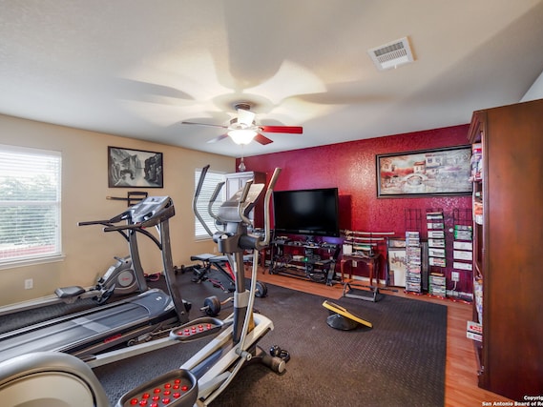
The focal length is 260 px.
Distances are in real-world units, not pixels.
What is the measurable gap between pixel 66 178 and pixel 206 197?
8.50 feet

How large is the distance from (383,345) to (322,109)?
8.30ft

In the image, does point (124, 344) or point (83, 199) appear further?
point (83, 199)

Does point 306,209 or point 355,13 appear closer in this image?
point 355,13

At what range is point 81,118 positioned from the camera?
3.18m

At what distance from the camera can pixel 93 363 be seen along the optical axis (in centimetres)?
171

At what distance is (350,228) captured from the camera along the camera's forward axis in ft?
15.3

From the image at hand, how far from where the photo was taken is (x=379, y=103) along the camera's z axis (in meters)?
2.87

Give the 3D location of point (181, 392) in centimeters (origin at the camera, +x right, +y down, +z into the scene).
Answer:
(-52, 110, 147)

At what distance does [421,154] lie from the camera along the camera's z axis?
13.3ft

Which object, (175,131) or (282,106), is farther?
(175,131)

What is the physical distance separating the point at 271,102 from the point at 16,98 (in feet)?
8.63

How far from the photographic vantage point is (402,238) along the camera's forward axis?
415cm

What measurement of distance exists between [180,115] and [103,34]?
5.01 ft

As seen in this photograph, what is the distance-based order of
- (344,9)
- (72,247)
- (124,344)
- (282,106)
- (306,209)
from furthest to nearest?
(306,209) > (72,247) > (282,106) > (124,344) > (344,9)

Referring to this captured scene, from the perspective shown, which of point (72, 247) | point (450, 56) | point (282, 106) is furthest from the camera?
point (72, 247)

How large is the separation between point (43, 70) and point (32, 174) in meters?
1.96

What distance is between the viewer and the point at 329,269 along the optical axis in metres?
4.37

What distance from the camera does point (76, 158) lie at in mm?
3618

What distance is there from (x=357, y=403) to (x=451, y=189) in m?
3.28

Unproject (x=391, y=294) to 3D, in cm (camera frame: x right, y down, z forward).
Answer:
(176, 134, 390)

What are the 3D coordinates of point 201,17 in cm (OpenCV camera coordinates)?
(-41, -110, 150)

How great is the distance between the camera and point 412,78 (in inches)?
90.9
